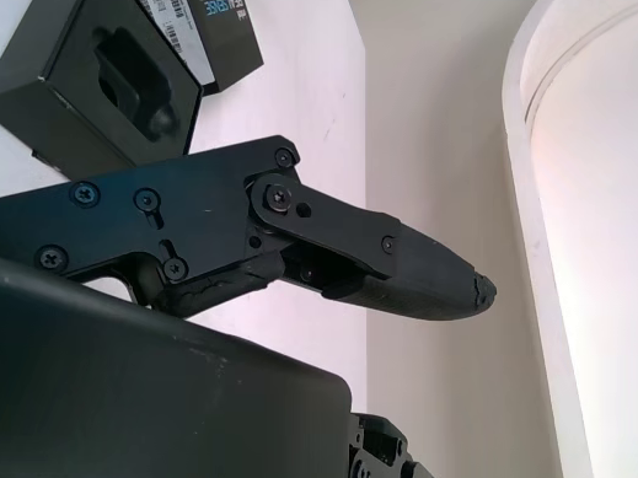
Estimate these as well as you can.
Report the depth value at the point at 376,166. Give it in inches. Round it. 39 in.
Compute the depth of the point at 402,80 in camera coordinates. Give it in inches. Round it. 41 in.
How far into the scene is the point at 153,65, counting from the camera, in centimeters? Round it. 25 cm.
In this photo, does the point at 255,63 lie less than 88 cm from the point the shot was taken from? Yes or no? Yes.
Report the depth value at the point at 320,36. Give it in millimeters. 718 mm.
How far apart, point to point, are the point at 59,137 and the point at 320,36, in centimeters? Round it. 58 cm.
